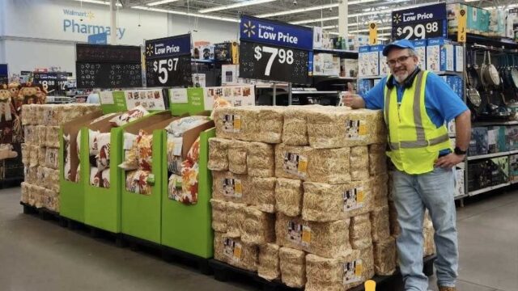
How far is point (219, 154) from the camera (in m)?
3.881
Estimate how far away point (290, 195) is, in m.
3.367
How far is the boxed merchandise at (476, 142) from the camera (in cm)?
690.6
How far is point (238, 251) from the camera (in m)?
3.838
